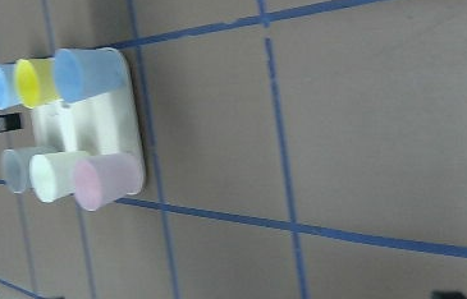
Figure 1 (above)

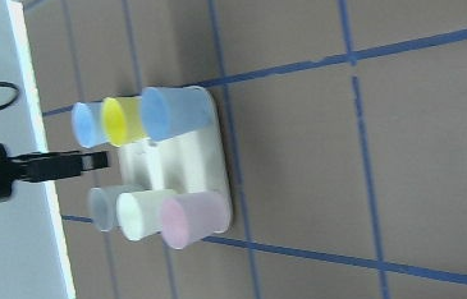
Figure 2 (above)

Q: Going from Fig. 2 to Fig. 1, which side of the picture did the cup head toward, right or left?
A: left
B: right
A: A
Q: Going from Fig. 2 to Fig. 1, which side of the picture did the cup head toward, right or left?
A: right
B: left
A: B
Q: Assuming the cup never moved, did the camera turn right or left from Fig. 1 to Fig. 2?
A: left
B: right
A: A
